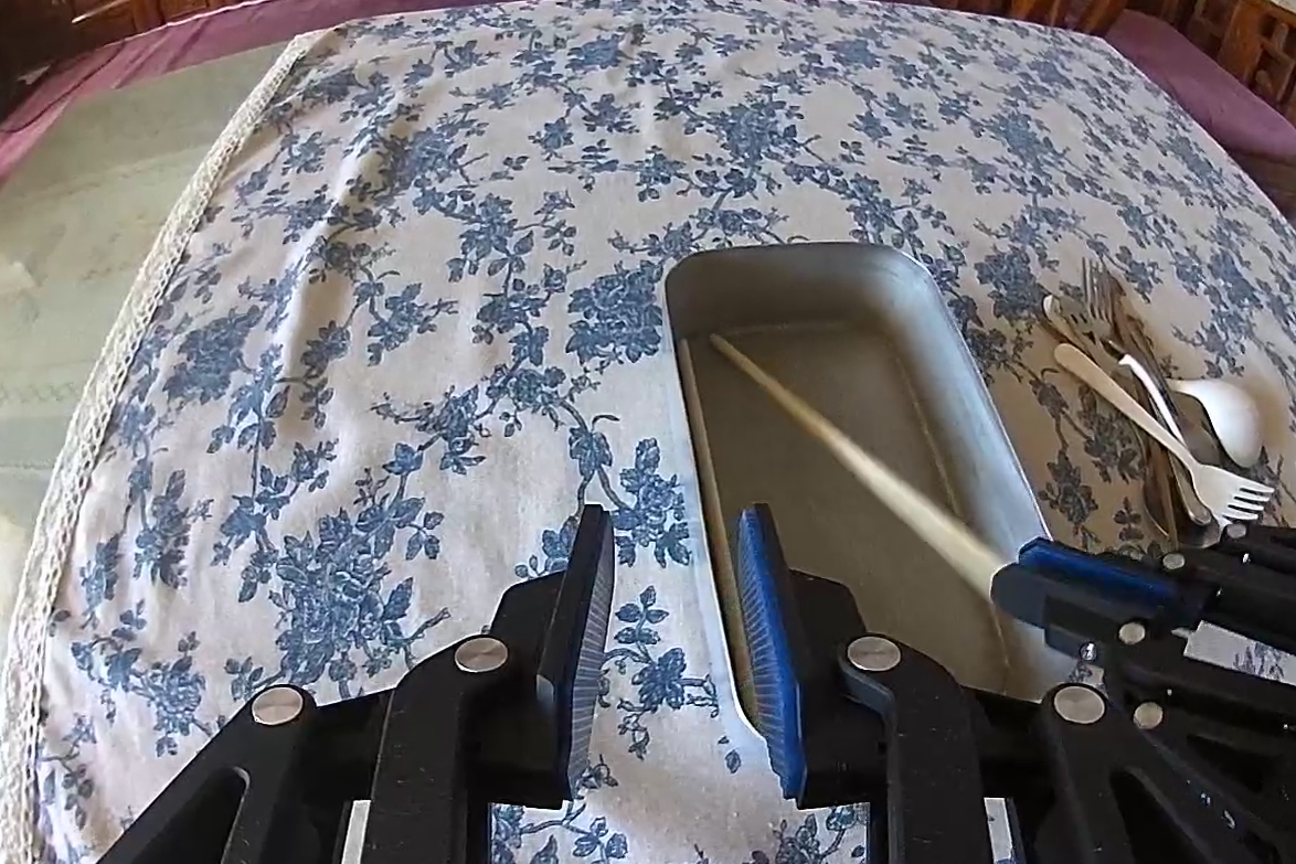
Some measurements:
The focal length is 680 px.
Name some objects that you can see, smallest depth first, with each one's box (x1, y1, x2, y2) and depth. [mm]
white spoon: [1167, 378, 1264, 468], 285 mm
metal tray: [665, 243, 1066, 697], 334 mm
metal fork: [1055, 257, 1213, 530], 354 mm

